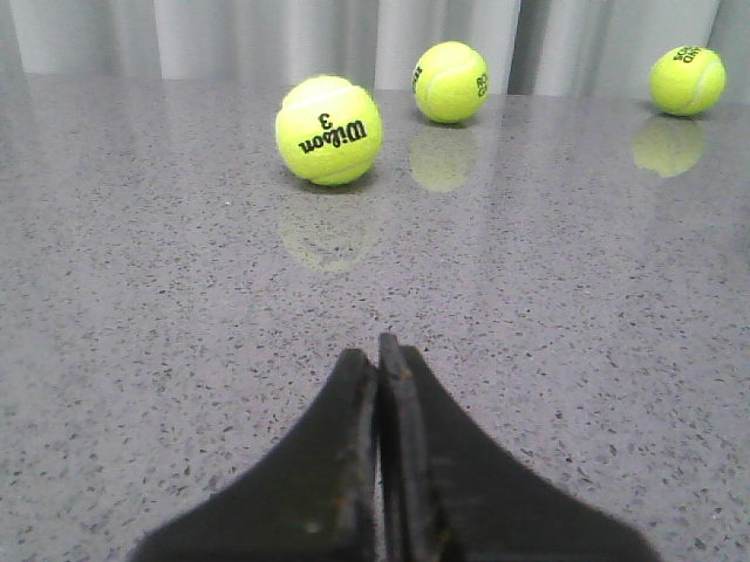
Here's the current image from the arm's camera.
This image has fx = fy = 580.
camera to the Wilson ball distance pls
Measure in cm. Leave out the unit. 33.9
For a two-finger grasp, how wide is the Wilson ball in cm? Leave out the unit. 6.5
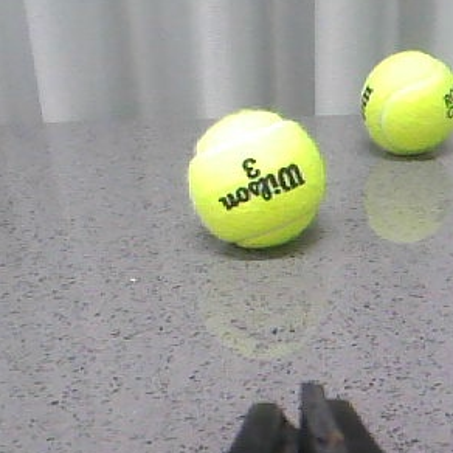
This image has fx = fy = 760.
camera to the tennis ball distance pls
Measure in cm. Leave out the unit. 34.8
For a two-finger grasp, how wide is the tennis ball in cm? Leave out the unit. 6.5
